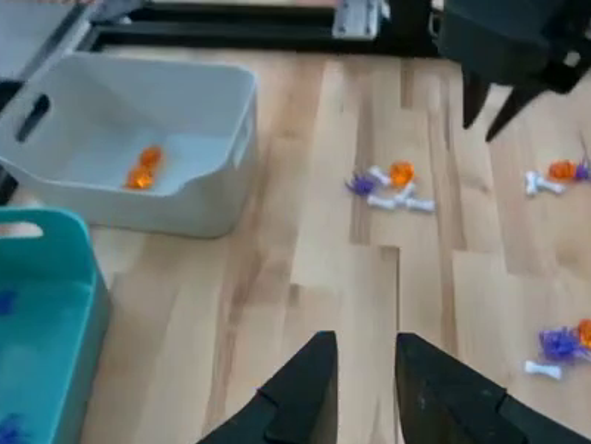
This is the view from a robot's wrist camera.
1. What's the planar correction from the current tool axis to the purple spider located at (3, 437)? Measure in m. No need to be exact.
0.22 left and 0.16 down
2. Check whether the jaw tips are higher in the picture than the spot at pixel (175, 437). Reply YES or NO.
YES
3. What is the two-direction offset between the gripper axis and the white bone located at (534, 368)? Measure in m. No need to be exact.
0.14 right and 0.13 down
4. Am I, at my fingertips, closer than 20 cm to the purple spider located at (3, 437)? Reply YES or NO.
NO
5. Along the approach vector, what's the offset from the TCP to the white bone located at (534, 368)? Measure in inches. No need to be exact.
8
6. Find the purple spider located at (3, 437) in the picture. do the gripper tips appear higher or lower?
higher
